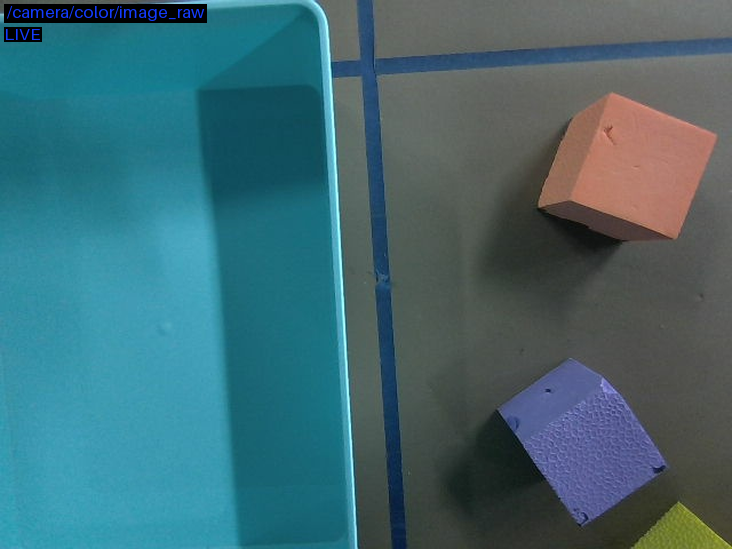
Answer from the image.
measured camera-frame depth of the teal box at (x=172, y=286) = 34.4 cm
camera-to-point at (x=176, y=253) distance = 34.3 cm
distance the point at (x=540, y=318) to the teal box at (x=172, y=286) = 24.0 cm
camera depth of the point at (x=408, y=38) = 33.4 cm
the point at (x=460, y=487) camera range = 35.6 cm
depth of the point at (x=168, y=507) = 35.5 cm
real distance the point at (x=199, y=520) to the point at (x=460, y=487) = 17.6 cm
